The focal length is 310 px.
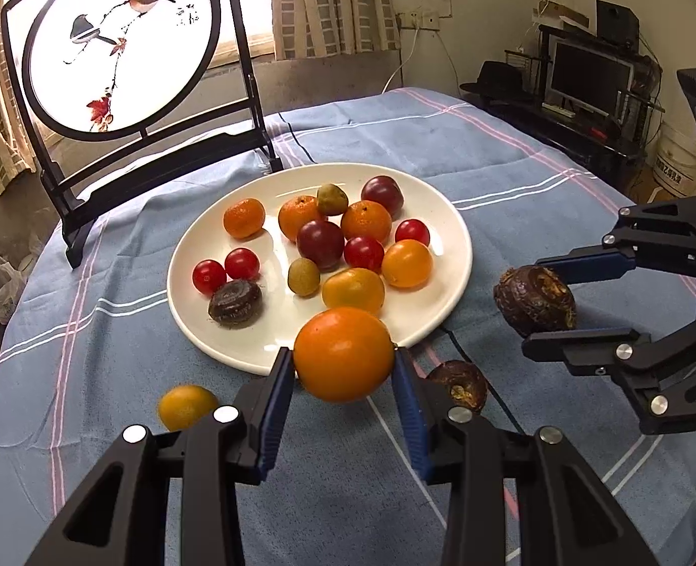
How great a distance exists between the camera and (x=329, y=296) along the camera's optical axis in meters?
0.204

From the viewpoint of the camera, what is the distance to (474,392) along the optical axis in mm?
162

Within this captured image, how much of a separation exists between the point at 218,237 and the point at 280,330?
133 mm

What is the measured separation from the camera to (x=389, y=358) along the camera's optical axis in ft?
0.365

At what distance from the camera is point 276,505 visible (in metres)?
0.139

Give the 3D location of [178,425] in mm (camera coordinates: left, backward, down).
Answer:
(99, -150, 85)

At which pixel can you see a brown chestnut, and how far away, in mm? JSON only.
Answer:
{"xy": [458, 384], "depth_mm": 166}

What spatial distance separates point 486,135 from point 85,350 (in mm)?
616

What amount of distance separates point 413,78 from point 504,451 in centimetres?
133.0

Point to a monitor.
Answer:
(588, 76)

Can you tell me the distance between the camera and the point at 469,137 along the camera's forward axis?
44.8cm

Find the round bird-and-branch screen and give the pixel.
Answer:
(119, 43)

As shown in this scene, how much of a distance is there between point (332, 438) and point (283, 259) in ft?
0.527

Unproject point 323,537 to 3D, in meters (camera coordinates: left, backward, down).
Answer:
(0.012, -0.125, 0.137)

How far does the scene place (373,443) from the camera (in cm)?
16.5

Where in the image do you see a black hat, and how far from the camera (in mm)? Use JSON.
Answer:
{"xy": [495, 79], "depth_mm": 953}

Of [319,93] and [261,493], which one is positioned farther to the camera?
[319,93]

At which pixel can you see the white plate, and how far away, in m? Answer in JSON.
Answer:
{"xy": [441, 199], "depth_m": 0.271}

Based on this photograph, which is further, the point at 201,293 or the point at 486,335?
the point at 201,293

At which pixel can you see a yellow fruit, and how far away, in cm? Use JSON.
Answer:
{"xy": [187, 406], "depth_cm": 15.5}

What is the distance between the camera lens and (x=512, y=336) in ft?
0.668

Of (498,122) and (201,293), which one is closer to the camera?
(201,293)

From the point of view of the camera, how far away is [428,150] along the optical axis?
0.425 meters
